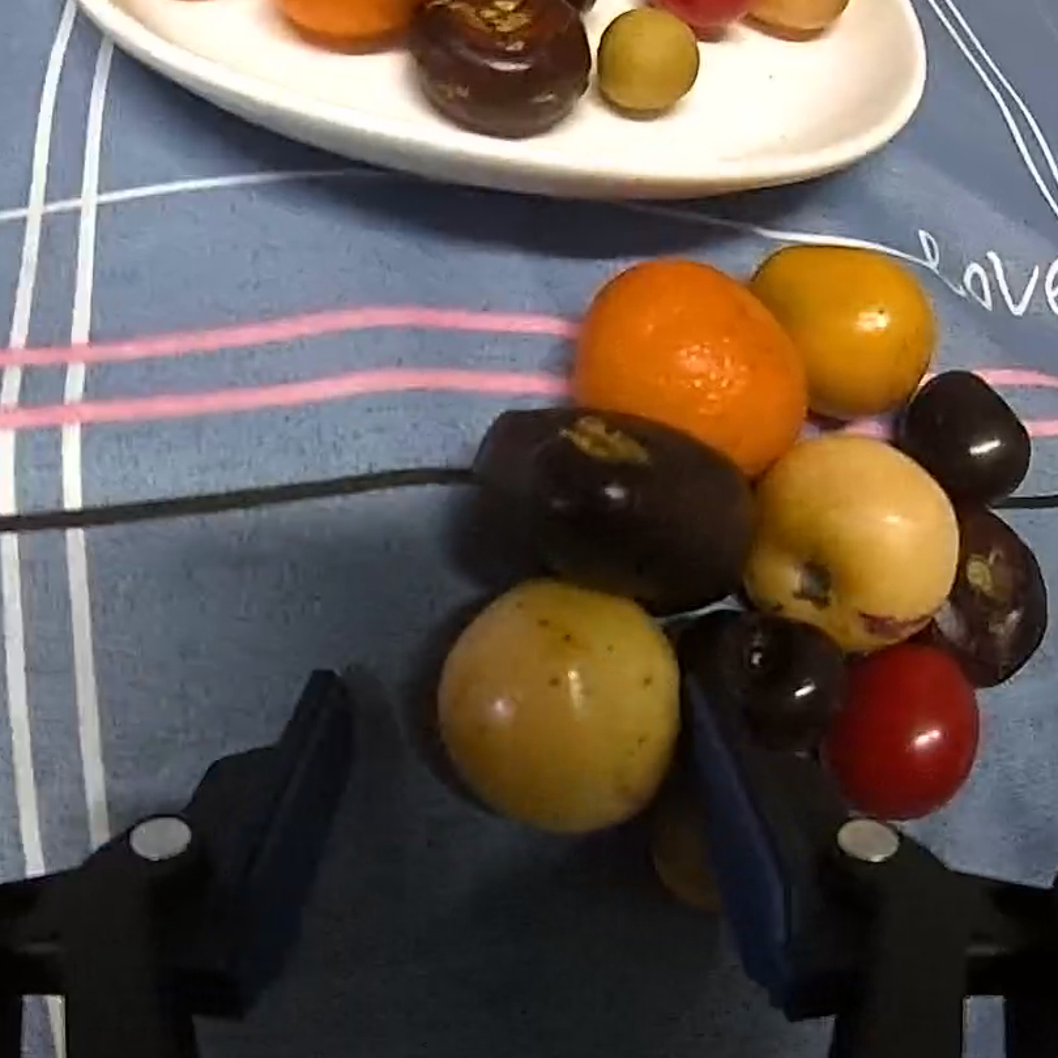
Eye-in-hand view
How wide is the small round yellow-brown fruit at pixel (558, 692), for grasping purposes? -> Best guess: 3.5 cm.
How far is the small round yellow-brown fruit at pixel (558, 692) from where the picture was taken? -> Maybe 10.5 cm.
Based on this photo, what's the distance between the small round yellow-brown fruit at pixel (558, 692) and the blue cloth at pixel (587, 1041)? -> About 6.9 cm, straight-line.
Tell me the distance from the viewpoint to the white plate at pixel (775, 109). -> Its depth is about 19.9 cm.
